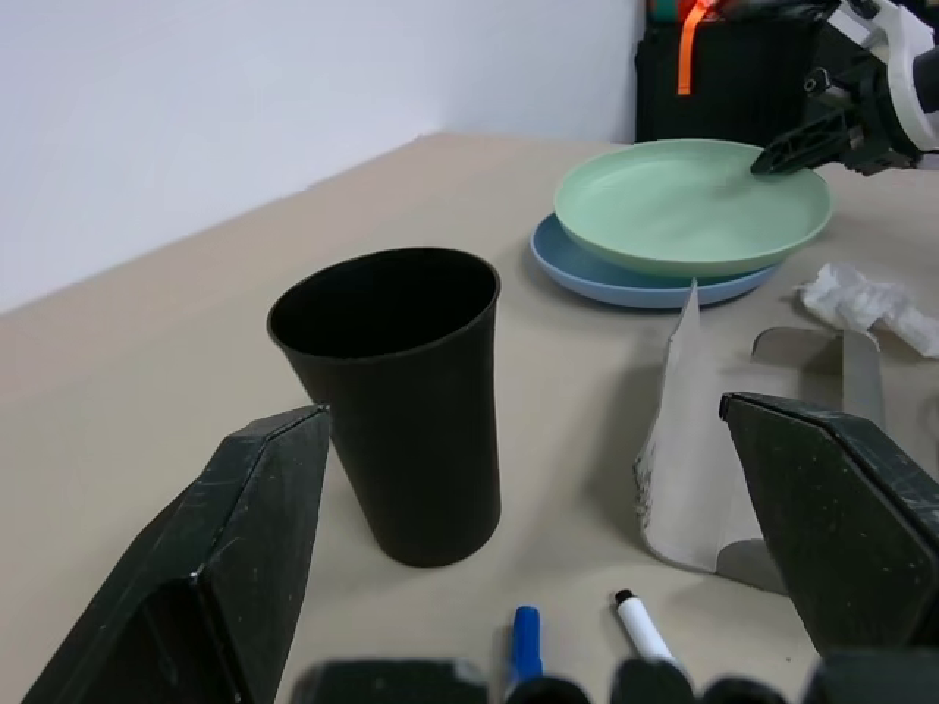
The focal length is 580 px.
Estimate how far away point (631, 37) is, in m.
1.166
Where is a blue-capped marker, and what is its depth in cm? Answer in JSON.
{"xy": [525, 653], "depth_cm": 18.4}
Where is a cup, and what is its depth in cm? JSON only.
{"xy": [344, 323], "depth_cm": 22.3}
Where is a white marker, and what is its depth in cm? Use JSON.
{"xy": [637, 622], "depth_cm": 19.4}
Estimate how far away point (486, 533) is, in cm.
23.3
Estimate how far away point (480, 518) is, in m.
0.225
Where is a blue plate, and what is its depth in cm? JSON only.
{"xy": [578, 270], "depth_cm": 40.8}
